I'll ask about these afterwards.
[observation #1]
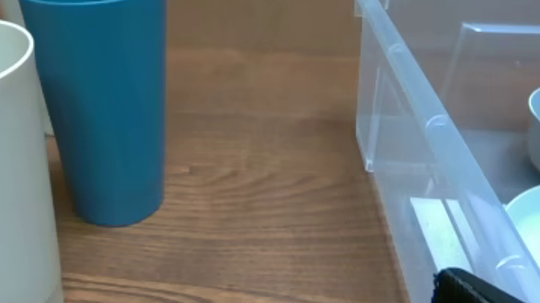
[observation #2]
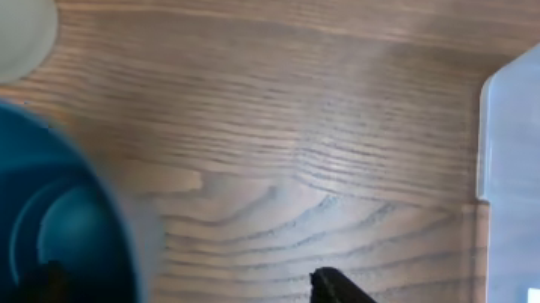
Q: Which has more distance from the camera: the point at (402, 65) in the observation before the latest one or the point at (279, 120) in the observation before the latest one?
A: the point at (279, 120) in the observation before the latest one
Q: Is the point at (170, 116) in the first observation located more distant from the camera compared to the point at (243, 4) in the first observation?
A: no
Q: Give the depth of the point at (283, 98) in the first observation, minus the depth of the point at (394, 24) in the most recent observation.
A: 22.4 centimeters
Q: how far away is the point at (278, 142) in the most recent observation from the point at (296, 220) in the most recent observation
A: 4.3 centimeters
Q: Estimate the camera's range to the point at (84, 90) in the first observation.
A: 27.0 centimeters
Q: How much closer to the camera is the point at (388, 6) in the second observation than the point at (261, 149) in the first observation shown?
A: 14.5 centimeters
